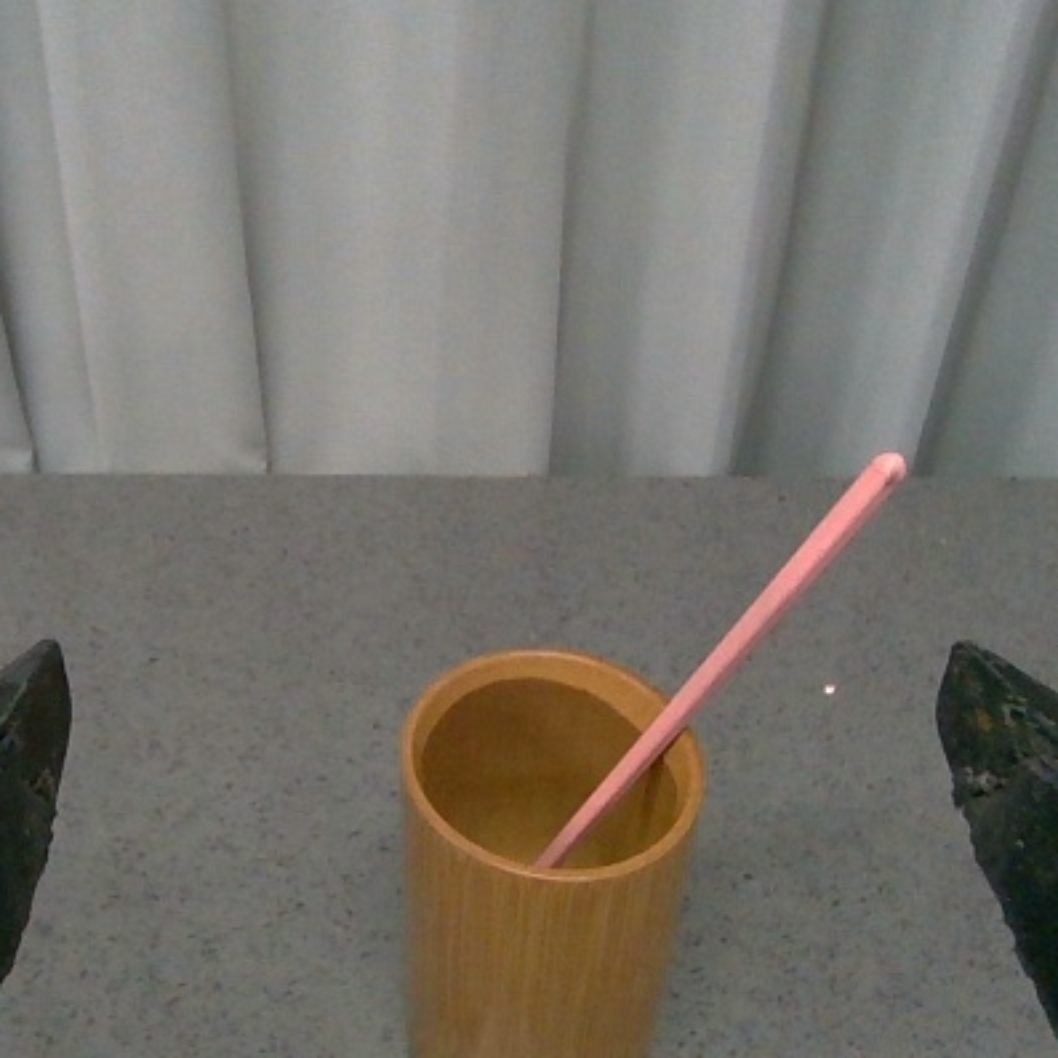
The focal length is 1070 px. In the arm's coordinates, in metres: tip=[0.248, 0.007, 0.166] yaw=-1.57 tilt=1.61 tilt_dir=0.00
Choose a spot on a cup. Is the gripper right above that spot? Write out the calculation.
Cup: at (534, 963)
Going straight down, the gripper lands: below the image
Gap right in the image ≈ 0.022 m
Gap up in the image ≈ 0.095 m
Image right, in the arm's axes = (cos(yaw), sin(yaw)) = (cos(-1.57), sin(-1.57)) = (0.001, -1.000)
Image up, in the arm's axes = (-sin(yaw), cos(yaw)) = (1.000, 0.001)
Move = gap right · image right + gap up · image up = 0.022 · (0.001, -1.000) + 0.095 · (1.000, 0.001) = (0.095, -0.022) m
Target = tip + move = (0.248, 0.007) + (0.095, -0.022) = (0.343, -0.015) m
Length of the move = √(0.095² + (-0.022)²) = 0.098 m
Lined up (within 0.02 m)? 0.098 ≥ 0.02, so no
